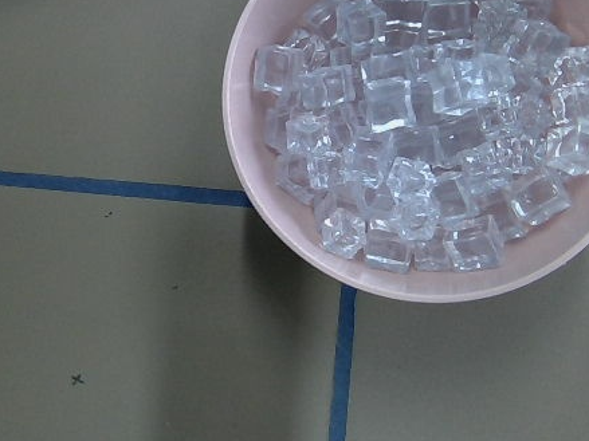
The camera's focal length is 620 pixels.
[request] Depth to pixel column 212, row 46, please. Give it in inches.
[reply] approx. 16.1 in
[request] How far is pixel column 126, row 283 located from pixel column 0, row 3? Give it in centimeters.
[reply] approx. 21.8 cm
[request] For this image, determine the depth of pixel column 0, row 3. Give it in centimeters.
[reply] approx. 42.2 cm
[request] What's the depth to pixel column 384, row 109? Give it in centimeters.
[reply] approx. 33.1 cm
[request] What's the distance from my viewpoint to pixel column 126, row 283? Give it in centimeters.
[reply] approx. 40.1 cm
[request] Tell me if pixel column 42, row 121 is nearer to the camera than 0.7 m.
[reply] yes
